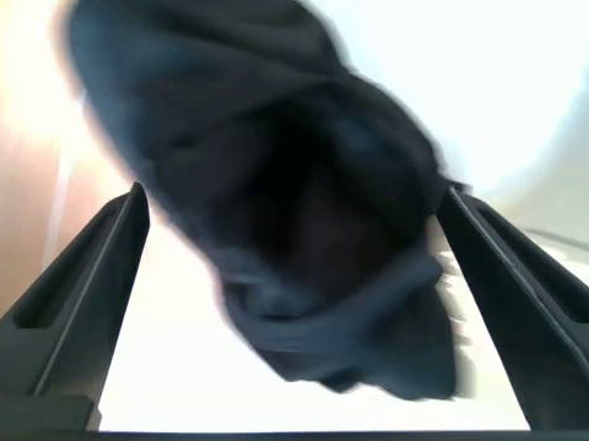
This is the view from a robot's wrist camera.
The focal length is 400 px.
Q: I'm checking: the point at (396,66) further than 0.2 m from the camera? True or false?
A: True
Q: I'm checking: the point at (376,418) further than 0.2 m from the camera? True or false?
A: True
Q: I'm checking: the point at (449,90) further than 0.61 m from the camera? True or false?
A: False
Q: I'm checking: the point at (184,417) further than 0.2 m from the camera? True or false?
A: True
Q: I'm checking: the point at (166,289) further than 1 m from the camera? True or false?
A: False
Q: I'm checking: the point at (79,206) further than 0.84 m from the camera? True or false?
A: False
